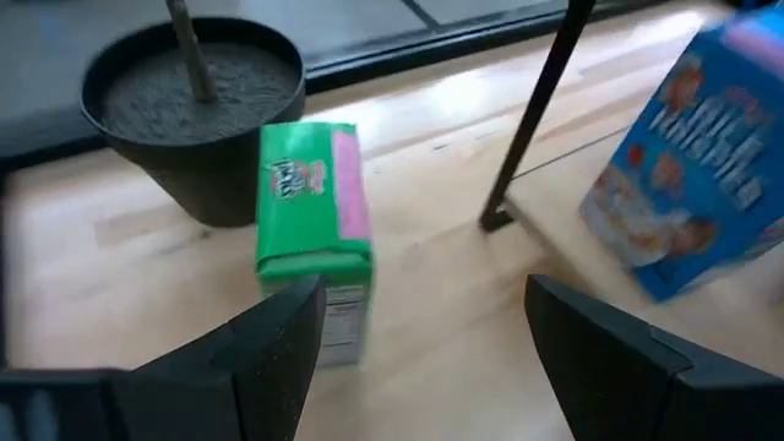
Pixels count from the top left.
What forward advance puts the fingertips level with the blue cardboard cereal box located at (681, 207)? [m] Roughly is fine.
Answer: Looks like 0.08 metres.
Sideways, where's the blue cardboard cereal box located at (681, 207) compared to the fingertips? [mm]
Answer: 126 millimetres right.
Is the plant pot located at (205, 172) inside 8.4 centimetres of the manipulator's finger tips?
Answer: No
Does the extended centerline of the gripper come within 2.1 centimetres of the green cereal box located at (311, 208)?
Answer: No
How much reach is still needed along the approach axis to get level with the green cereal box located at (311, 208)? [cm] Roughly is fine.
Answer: Something like 4 centimetres.
